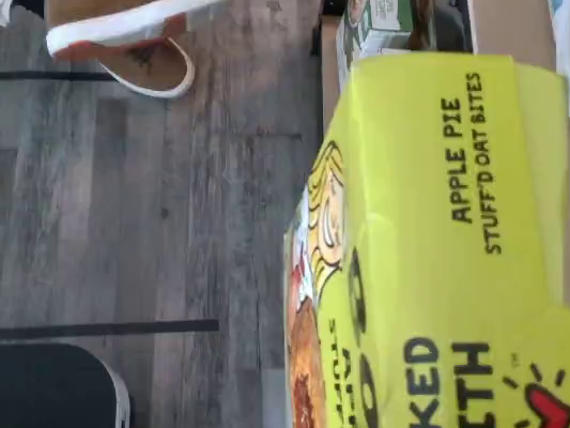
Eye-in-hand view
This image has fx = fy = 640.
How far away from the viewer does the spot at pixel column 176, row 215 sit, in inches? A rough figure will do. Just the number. 44
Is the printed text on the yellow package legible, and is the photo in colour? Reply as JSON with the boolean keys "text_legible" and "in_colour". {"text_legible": true, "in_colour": true}
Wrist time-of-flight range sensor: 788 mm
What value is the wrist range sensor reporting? The wrist range sensor is reporting 788 mm.
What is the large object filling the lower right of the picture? A yellow food package
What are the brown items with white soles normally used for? They are worn on the feet to protect them while walking.
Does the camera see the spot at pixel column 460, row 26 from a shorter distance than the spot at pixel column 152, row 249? yes
